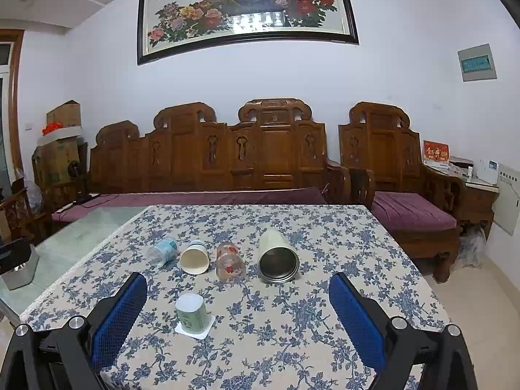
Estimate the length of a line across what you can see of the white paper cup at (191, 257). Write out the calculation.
Physical size ≈ 6.8 cm
Edge pixels: (180, 257), (208, 257)
Size in pixels = 208 - 180 = 28 px
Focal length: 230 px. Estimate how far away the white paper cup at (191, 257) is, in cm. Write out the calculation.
Depth = focal length × physical size / size in pixels = 230 × 6.8 / 28 = 55.9 cm
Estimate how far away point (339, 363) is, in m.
0.269
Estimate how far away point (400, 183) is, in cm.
132.8
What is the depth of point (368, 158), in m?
1.386
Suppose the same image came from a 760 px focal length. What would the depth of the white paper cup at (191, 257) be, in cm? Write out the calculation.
Depth = focal length × physical size / size in pixels = 760 × 6.8 / 28 = 184.6 cm
